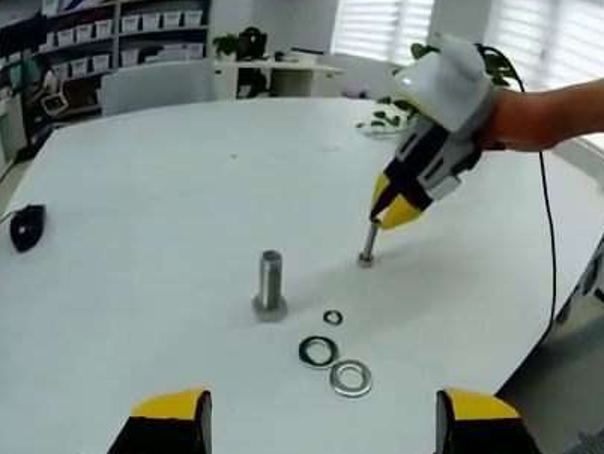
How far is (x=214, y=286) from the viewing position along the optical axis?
12.64 inches

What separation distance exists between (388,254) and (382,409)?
217 millimetres

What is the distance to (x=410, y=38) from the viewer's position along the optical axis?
274.4 cm

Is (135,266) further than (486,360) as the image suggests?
Yes

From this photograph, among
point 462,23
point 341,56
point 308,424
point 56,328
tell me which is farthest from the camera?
point 341,56

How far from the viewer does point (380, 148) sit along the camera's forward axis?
0.80m

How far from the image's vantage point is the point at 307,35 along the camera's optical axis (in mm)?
4030

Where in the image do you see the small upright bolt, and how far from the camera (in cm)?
(370, 247), 36.3 cm

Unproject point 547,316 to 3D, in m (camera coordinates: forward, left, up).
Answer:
(0.322, -0.331, -0.113)

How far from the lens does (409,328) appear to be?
297 millimetres

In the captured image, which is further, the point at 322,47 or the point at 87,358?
the point at 322,47

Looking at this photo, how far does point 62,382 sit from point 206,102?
1087 millimetres

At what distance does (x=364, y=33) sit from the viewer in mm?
3249

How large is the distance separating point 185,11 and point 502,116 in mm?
4600

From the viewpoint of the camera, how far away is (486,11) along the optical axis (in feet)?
6.29

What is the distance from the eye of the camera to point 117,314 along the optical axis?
270 mm

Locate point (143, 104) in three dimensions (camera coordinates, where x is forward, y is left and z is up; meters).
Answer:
(0.985, 0.569, 0.450)

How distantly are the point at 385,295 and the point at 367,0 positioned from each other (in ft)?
12.99

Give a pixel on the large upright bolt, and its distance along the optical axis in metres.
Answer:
[271,281], 0.272 metres
